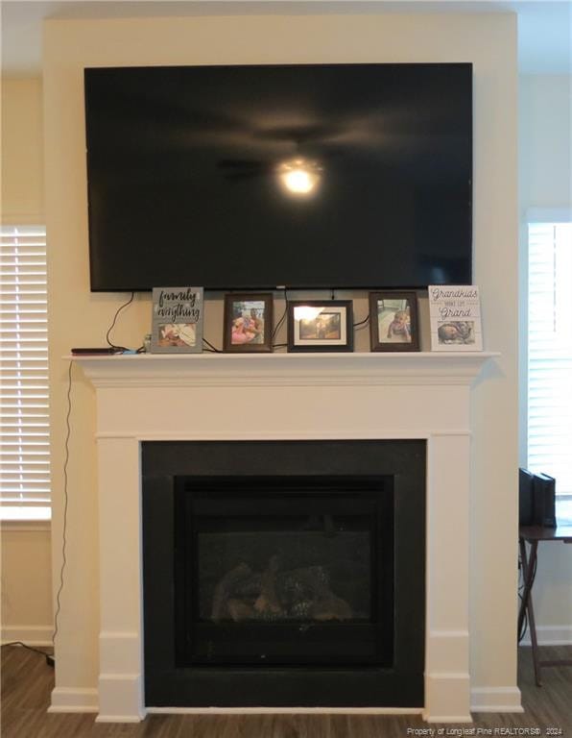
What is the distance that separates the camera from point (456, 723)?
237cm

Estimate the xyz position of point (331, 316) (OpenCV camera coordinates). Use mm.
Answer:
(180, -206, 2396)

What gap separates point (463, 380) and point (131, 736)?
6.11 feet

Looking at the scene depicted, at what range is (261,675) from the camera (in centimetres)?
246

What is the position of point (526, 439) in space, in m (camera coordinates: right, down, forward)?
(1.18, 0.35, 2.99)

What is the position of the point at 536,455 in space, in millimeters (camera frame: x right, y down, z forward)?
(1239, 426, 3016)

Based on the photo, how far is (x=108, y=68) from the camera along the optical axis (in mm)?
2369

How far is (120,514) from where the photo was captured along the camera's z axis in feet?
7.98

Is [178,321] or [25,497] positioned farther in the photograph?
[25,497]

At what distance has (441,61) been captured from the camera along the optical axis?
2406 millimetres

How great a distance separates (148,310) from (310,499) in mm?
1011

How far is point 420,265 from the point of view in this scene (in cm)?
239

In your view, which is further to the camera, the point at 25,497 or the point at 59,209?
the point at 25,497

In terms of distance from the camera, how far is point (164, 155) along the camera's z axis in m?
2.38

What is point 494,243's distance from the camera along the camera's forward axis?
2.44 metres

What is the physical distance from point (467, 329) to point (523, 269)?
80cm

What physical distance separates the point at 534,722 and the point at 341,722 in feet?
2.46

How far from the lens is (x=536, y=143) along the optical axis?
291cm

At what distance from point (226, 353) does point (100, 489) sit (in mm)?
747

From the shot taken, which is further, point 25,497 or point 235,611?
point 25,497

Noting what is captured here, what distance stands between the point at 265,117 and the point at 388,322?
929 mm
